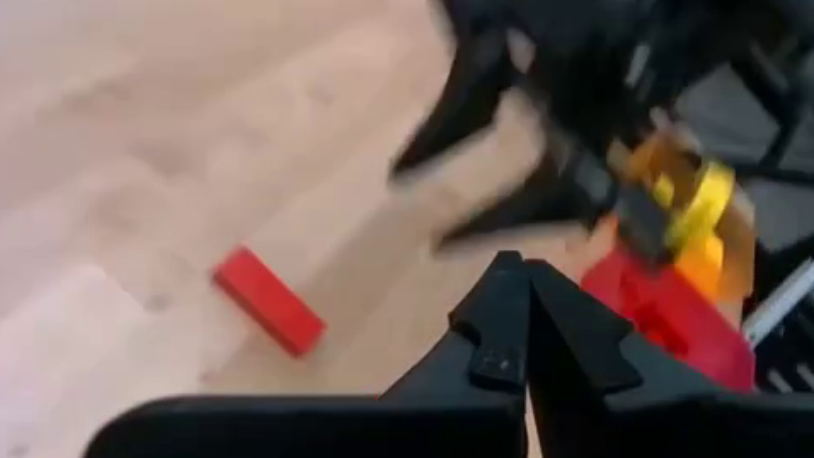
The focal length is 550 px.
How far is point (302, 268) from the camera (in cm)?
38.6
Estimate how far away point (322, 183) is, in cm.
43.0
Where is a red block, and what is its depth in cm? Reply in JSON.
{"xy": [244, 276], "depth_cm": 35.2}
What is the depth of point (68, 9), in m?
0.371
